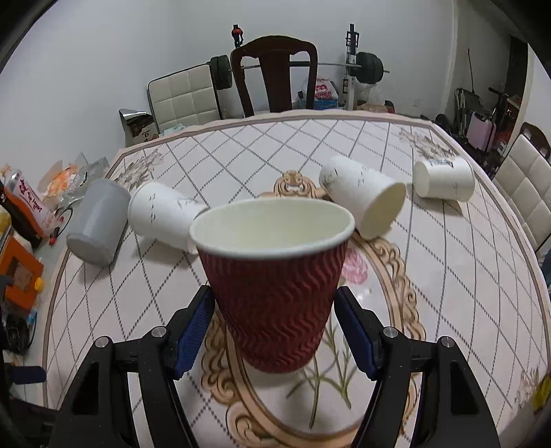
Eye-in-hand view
Operator: Quick sanity check: the red cup near x=276, y=293 more than 40 mm out from the camera? Return JSON.
Robot: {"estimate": true}
Operator: I want the depth gap: how far behind the spot at pixel x=215, y=411 is the counter near x=448, y=293 in millimeters? Return JSON.
Robot: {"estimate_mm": 39}
Operator: In this photo, does the spot at pixel x=324, y=177 lie less than 600 mm from the point the shot was taken from? Return JSON.
Robot: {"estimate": true}
Operator: Note to self: check how much farther the spot at pixel x=146, y=197 is from the camera than the spot at pixel x=188, y=400. [millimeters] Return JSON.
Robot: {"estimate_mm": 64}
Operator: Does the spot at pixel x=444, y=298 sit beyond the 100 mm mark from the camera? Return JSON.
Robot: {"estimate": true}
Operator: The spot at pixel x=390, y=319 is how far from the camera in millimeters? Return JSON.
Robot: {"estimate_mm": 169}
